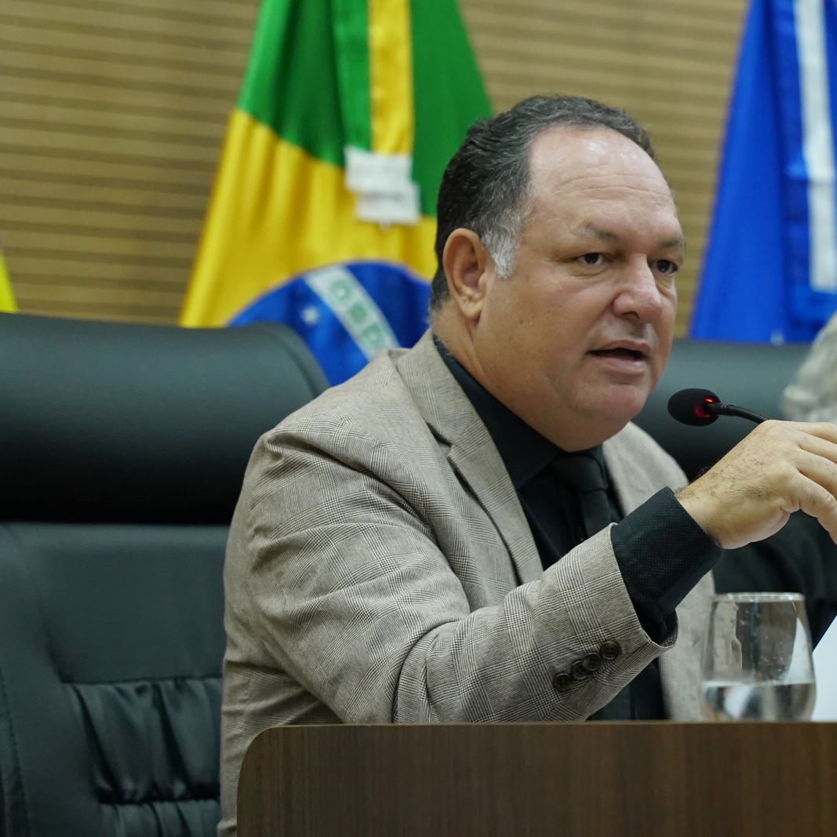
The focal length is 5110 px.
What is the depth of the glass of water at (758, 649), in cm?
390.7
